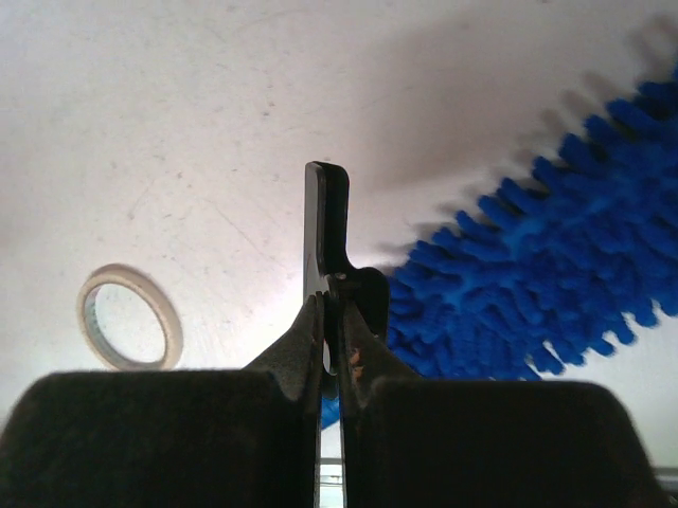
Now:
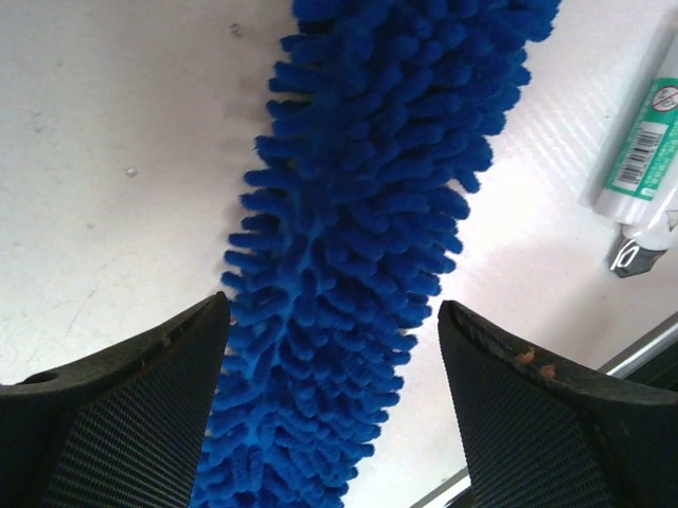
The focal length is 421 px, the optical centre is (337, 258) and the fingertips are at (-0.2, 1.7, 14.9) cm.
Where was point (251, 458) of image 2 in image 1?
[442, 314]
